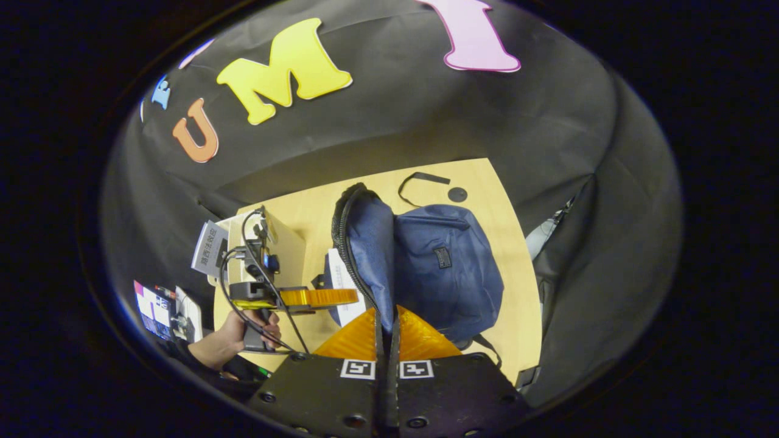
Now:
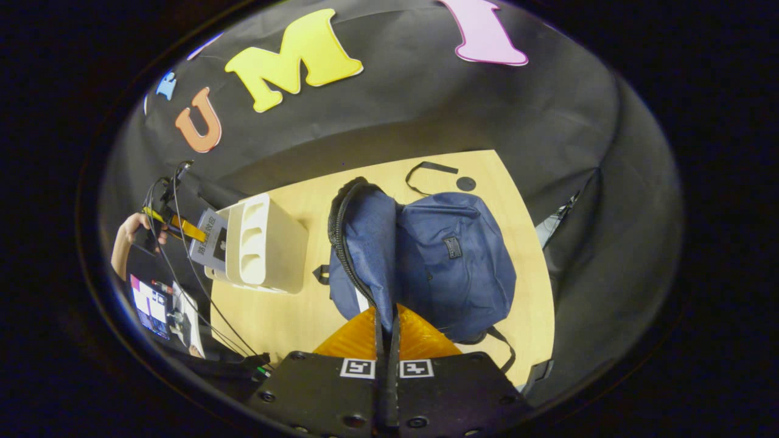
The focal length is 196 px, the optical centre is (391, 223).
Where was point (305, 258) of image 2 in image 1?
[303, 267]
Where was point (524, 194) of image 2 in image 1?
[516, 202]
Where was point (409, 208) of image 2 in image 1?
[401, 218]
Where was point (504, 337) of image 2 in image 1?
[491, 344]
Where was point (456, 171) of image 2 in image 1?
[448, 182]
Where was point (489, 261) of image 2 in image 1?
[477, 272]
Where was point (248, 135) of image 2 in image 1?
[244, 146]
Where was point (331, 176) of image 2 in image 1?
[326, 186]
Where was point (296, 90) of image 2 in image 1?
[288, 103]
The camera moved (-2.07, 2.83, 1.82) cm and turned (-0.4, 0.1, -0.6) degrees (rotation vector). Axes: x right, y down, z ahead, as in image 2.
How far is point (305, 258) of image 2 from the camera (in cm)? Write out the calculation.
Match in image 1: (303, 267)
Lens distortion: too large to triangulate
Depth ≈ 51.7 cm
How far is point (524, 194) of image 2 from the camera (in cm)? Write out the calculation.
Match in image 1: (516, 202)
Lens distortion: too large to triangulate
Depth ≈ 62.7 cm
